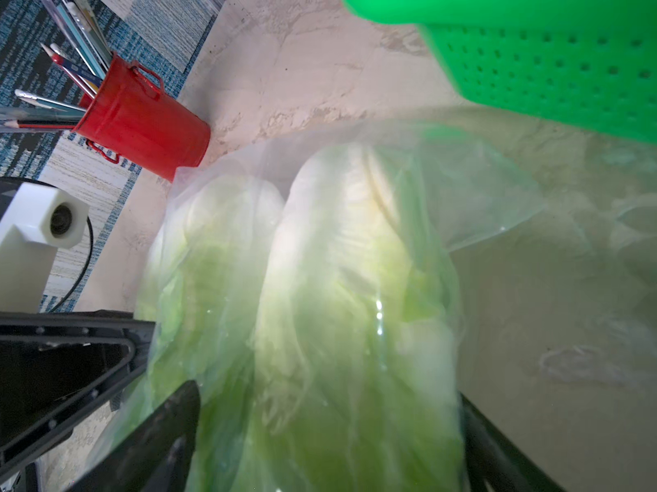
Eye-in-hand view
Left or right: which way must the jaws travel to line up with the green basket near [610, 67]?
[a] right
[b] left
a
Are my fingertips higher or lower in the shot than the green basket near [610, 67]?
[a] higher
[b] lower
b
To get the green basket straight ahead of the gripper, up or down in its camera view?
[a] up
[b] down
a
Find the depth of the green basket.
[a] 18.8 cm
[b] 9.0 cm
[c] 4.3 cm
b
